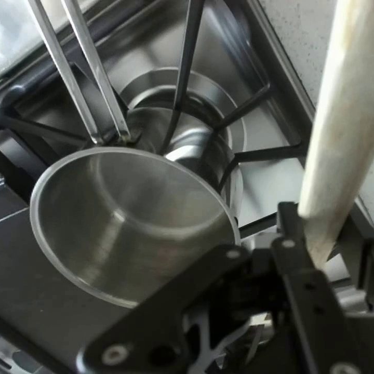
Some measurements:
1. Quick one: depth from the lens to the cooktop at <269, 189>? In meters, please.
I'd estimate 0.432 m.
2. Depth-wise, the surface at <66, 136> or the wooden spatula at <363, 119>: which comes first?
The wooden spatula at <363, 119> is nearer.
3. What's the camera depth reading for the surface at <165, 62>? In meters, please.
About 0.387 m from the camera.
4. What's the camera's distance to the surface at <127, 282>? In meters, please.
Its depth is about 0.393 m.
